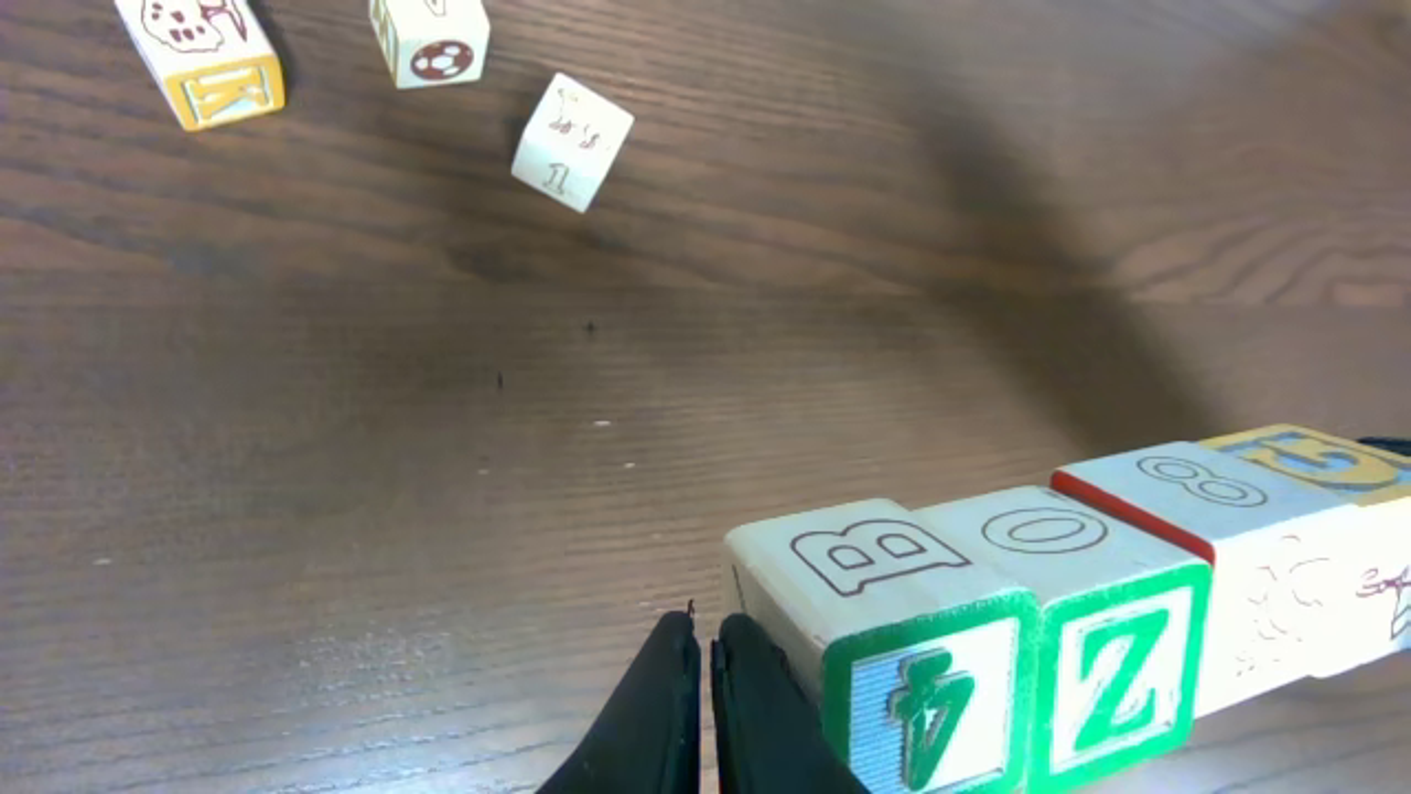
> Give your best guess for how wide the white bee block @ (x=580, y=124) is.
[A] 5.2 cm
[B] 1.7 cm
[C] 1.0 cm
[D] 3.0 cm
D
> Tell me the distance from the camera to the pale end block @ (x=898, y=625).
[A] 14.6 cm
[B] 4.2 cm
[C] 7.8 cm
C
